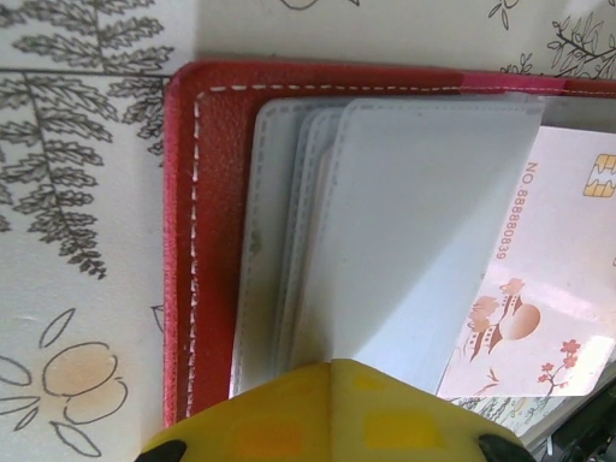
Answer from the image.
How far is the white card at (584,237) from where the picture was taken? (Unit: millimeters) 121
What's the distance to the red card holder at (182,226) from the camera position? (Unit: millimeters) 68
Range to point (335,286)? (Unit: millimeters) 85
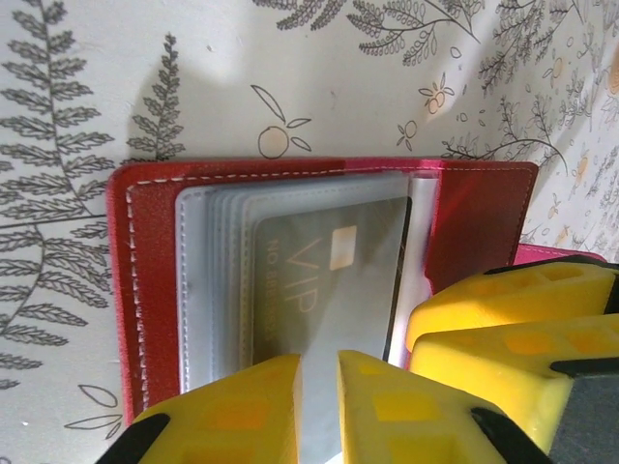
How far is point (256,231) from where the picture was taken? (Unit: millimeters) 77
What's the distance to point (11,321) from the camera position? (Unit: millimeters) 67
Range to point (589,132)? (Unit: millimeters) 230
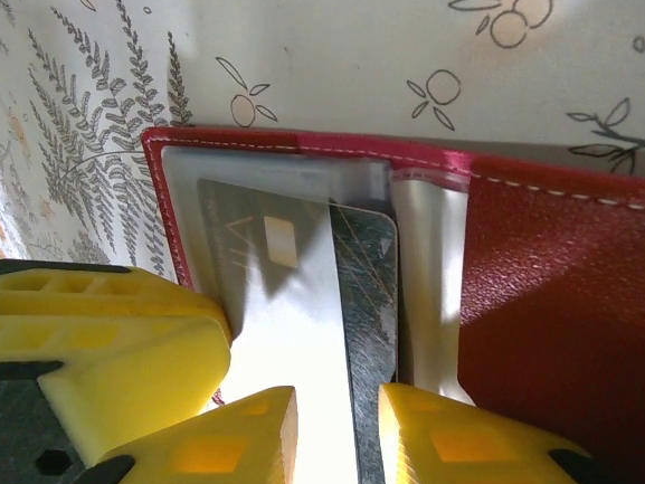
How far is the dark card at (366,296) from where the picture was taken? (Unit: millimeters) 85
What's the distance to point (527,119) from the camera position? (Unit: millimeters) 64
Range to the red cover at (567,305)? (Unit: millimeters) 62
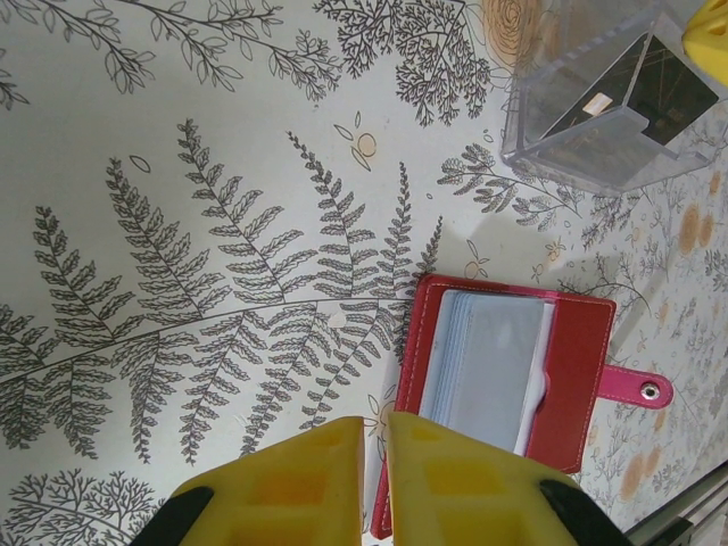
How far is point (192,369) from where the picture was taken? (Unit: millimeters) 121
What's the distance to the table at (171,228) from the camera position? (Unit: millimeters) 112
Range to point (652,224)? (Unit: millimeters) 295
